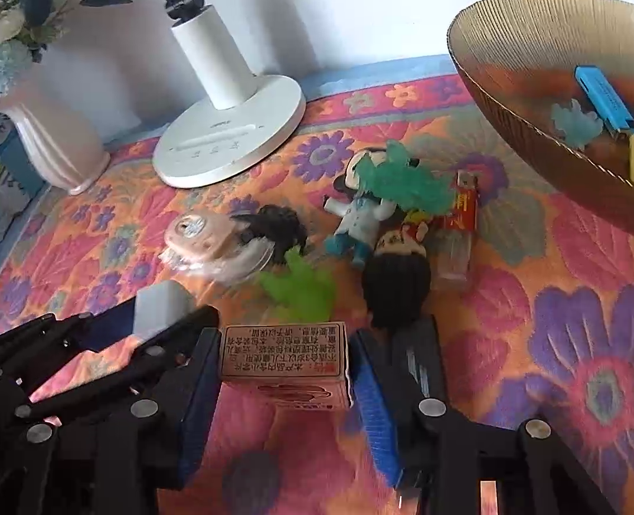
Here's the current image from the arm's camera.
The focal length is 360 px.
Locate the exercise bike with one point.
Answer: not in this picture
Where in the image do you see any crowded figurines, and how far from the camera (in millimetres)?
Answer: <361, 204>, 191 mm
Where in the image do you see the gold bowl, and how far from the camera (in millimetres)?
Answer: <539, 40>, 224 mm
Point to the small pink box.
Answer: <286, 361>
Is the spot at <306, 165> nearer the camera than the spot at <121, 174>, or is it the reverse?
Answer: spot at <306, 165>
